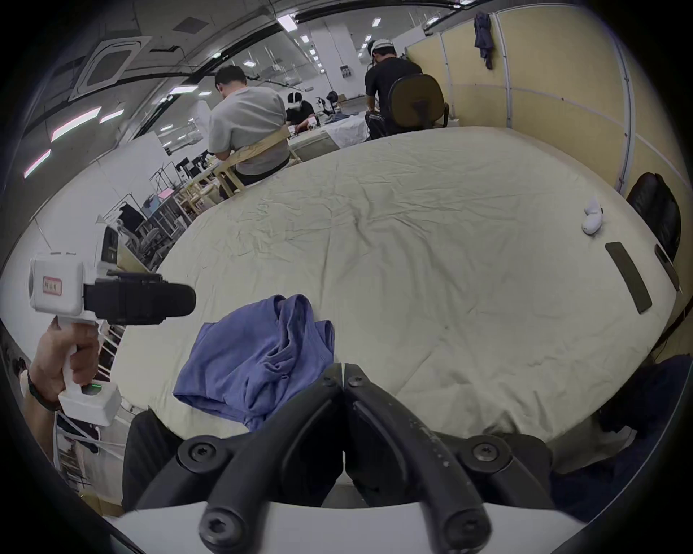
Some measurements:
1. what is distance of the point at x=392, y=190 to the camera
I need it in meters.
0.463 m.
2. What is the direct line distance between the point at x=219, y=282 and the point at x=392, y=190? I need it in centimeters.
48.3 cm.
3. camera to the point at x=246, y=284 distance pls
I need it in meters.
0.401 m.
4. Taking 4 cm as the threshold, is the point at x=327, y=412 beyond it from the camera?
Yes.
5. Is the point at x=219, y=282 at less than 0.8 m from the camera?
Yes.
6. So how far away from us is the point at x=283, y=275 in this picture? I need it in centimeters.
37.8 cm.
